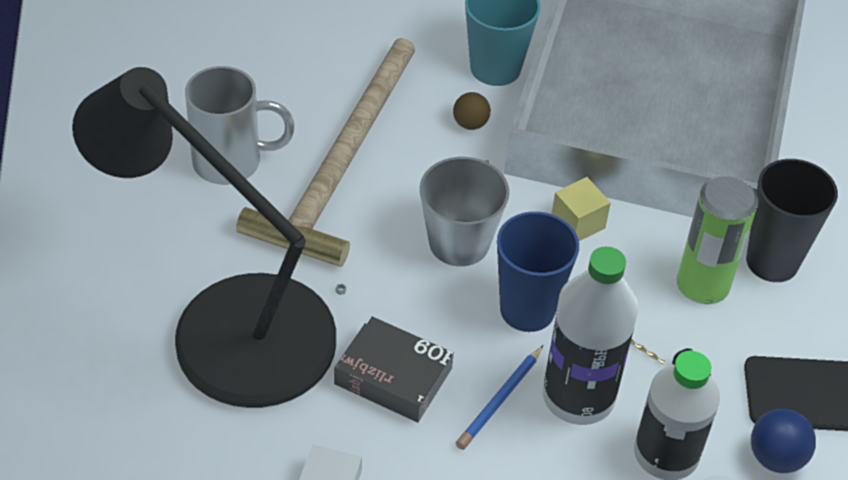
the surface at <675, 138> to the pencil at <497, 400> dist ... 0.4 m
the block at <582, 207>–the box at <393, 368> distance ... 0.3 m
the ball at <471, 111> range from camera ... 1.6 m
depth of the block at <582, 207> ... 1.5 m
